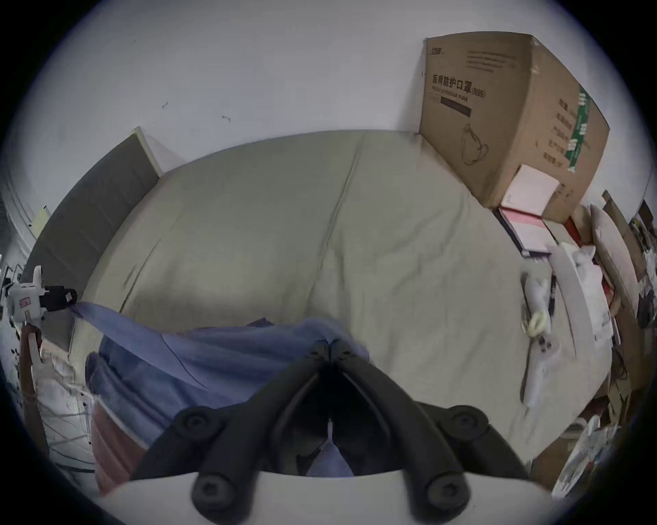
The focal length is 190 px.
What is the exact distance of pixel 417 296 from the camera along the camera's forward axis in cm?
27.5

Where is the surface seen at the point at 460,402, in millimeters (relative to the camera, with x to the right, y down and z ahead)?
(178, 188, 177)

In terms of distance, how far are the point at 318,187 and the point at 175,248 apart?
0.397 meters

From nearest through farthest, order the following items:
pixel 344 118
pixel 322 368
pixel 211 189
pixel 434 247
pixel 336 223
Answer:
pixel 322 368 → pixel 434 247 → pixel 336 223 → pixel 211 189 → pixel 344 118

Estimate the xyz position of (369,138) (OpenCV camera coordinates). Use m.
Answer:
(0.162, -0.488, 0.654)

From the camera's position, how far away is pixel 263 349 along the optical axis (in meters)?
0.180

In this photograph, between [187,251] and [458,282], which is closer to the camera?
[458,282]

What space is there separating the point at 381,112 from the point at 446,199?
0.587 m

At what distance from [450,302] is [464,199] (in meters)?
0.314

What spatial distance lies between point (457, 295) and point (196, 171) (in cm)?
100.3

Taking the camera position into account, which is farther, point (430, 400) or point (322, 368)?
point (430, 400)

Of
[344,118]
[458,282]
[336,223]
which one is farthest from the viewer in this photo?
[344,118]

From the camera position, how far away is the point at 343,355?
0.286ft

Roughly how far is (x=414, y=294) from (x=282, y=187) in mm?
405

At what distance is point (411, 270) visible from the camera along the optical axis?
0.301 meters

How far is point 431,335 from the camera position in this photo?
0.782ft

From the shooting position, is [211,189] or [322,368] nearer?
[322,368]

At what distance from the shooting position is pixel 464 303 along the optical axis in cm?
25.8

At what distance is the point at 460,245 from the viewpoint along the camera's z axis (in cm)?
32.3

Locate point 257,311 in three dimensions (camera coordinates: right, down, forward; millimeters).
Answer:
(-109, 75, 281)

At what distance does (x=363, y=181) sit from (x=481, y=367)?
465mm

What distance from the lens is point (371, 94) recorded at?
611 millimetres

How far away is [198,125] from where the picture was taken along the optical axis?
0.671 metres
